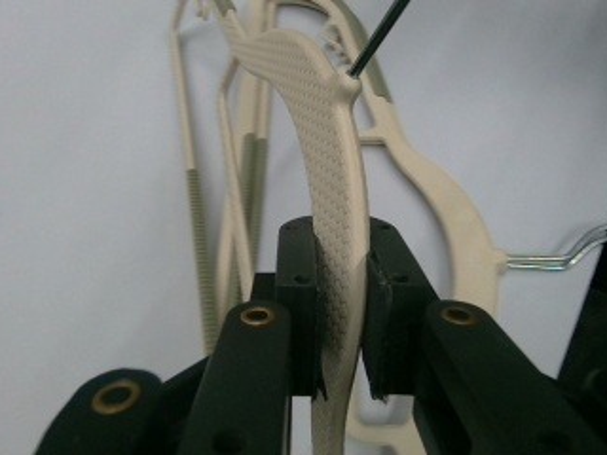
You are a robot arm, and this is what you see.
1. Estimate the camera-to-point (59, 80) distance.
0.272 m
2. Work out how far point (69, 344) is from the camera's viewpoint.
0.191 m
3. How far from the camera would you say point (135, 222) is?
0.218 m
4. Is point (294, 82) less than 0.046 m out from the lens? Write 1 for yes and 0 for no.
0
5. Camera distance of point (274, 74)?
0.112 m
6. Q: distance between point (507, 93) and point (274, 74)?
0.183 m
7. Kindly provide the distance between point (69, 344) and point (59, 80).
0.183 m
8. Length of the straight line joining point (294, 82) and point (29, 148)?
0.224 m
